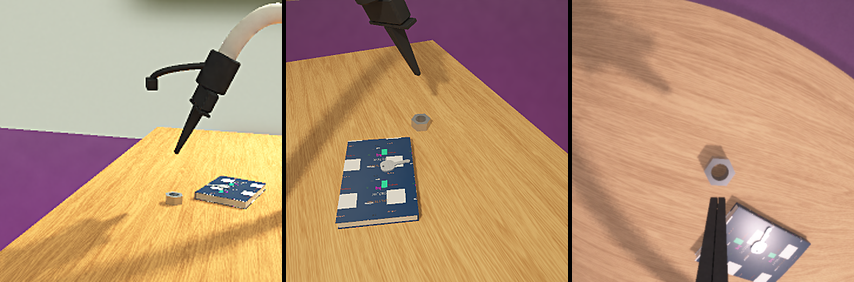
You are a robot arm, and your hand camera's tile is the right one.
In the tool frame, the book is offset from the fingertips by 3.6 inches to the right, 8.2 inches down and 1.8 inches forward.
